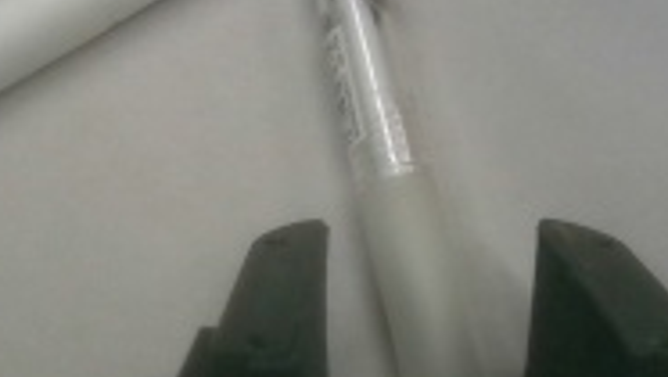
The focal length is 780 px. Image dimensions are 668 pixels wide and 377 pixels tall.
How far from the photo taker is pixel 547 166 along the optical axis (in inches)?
4.81

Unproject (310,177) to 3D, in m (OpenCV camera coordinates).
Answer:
(-0.004, -0.002, 0.124)

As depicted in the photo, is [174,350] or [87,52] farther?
[87,52]

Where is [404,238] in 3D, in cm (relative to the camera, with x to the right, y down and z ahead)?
(1.0, 0.8, 11.5)

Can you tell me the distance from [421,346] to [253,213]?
3.4 centimetres

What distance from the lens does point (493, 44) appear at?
13.1 centimetres

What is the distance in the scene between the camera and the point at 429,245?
0.377ft

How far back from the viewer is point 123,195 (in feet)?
0.408

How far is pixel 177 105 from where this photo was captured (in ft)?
0.427

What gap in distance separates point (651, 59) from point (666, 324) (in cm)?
7.0

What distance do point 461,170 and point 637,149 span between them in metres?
0.028

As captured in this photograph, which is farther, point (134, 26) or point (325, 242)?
point (134, 26)

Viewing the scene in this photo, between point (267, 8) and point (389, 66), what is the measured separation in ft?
0.085

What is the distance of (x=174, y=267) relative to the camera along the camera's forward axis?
0.392 feet

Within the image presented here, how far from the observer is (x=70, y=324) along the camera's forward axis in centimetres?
11.7

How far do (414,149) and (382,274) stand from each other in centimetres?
2.1

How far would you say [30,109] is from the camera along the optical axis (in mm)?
132

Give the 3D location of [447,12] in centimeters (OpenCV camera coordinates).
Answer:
(1.9, -3.0, 13.4)

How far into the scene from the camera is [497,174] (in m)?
0.122

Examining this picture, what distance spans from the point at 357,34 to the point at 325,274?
0.051 meters

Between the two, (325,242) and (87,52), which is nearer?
(325,242)
